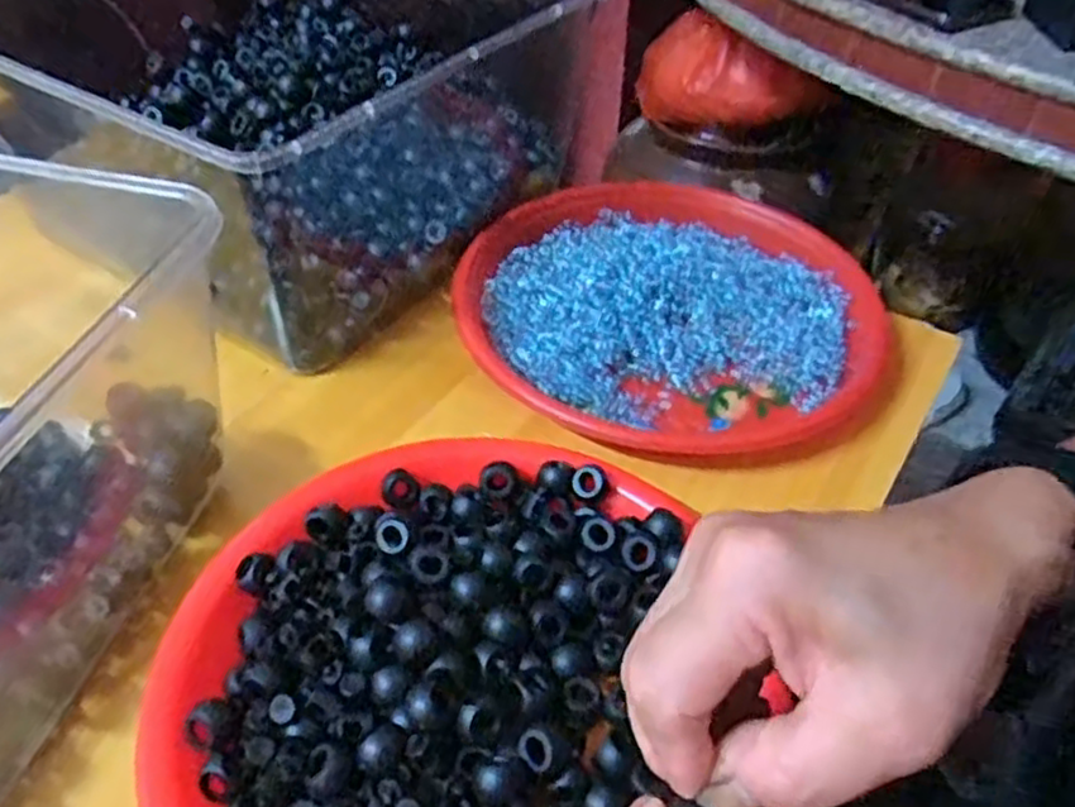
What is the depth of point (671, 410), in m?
0.48
